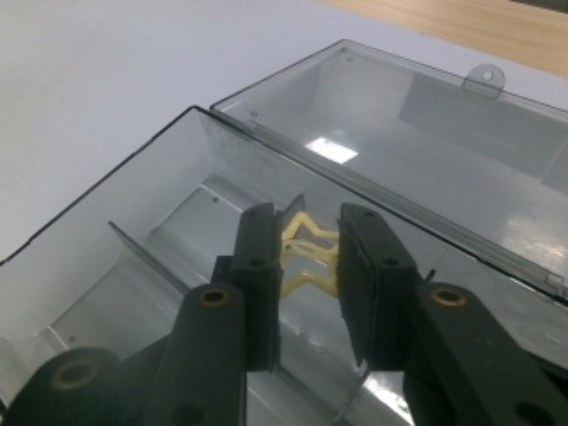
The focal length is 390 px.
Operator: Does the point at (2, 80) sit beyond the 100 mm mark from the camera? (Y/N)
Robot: Y
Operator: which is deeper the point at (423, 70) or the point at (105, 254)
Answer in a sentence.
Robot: The point at (423, 70) is the more distant one.
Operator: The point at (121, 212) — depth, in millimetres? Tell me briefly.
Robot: Close to 165 mm.
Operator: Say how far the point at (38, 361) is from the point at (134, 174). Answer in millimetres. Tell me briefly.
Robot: Around 86 mm, point to point.
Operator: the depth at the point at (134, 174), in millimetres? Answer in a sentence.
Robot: The camera is 161 mm from the point at (134, 174).
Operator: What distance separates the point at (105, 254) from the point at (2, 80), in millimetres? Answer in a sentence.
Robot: I get 205 mm.
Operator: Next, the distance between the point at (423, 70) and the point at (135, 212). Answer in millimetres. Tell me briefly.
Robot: Best guess: 181 mm.
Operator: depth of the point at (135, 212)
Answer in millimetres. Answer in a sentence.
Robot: The camera is 172 mm from the point at (135, 212).
